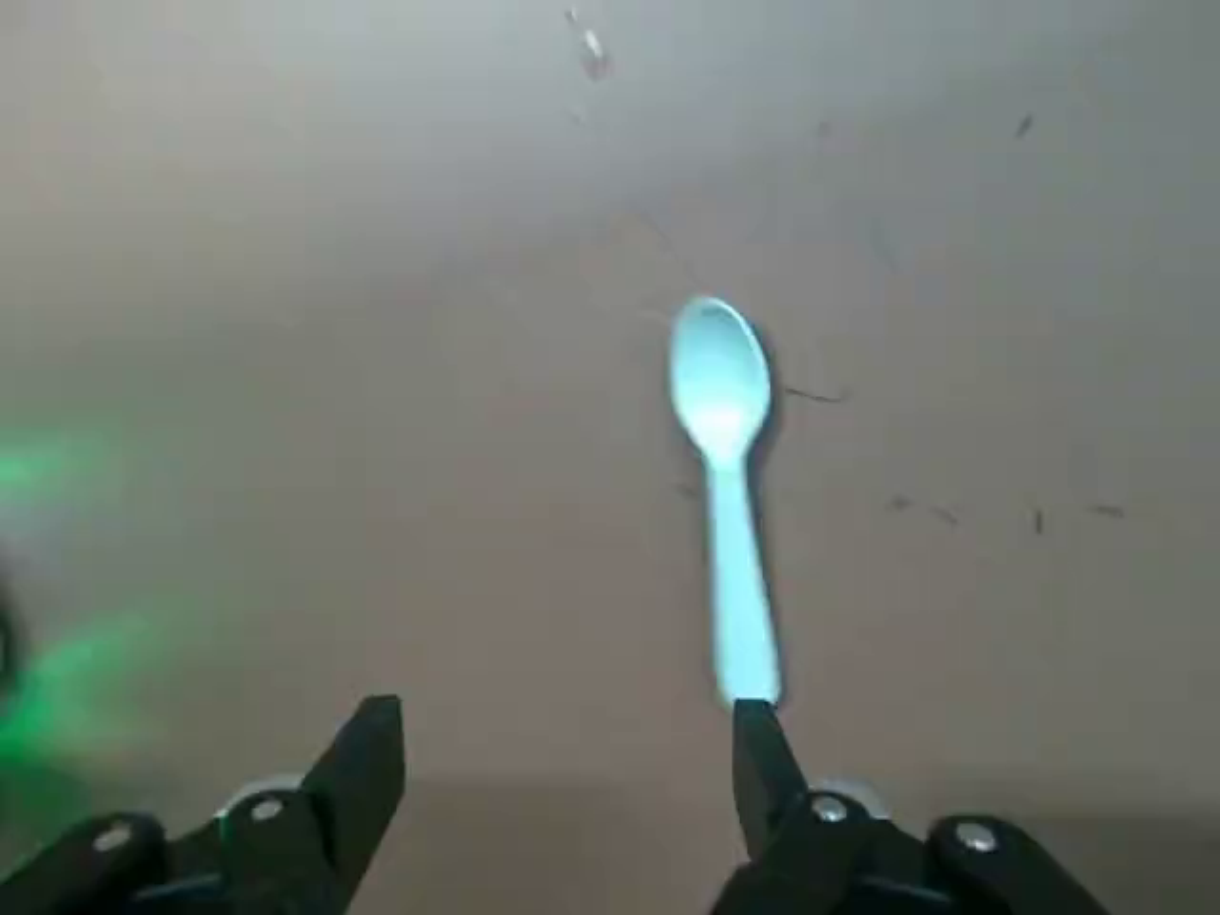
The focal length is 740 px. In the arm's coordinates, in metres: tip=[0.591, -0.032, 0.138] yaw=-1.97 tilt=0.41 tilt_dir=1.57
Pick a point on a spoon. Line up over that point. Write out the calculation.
Spoon: at (727, 496)
Spot straight below the gripper: (724, 519)
Error right in the picture ≈ 0.001 m
Error up in the picture ≈ 0.008 m
Picture right, in the arm's axes = (cos(yaw), sin(yaw)) = (cos(-1.97), sin(-1.97)) = (-0.389, -0.921)
Picture up, in the arm's axes = (-sin(yaw), cos(yaw)) = (0.921, -0.389)
Move = error right × picture right + error up × picture up = 0.001 × (-0.389, -0.921) + 0.008 × (0.921, -0.389) = (0.007, -0.004) m
New position = tip + move = (0.591, -0.032) + (0.007, -0.004) = (0.598, -0.036) m
Length of the move = √(0.007² + (-0.004)²) = 0.008 m
Lined up to begin with (within 0.02 m)? 0.008 < 0.02, so yes
